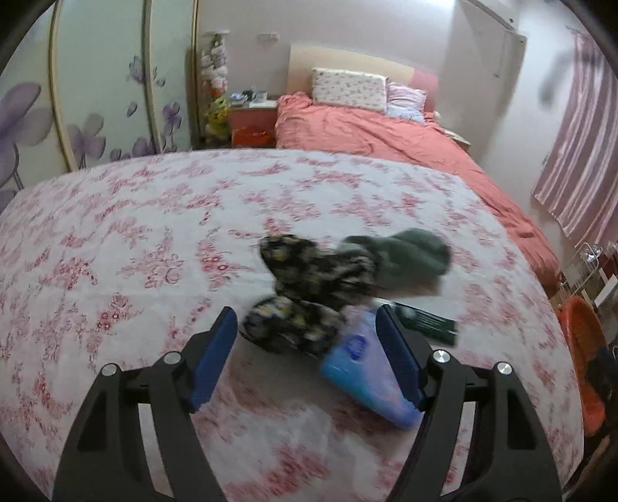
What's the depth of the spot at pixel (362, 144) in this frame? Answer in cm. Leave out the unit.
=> 108.8
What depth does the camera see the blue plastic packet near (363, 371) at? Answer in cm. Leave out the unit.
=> 11.5
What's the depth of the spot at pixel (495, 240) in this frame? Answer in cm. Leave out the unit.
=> 25.6
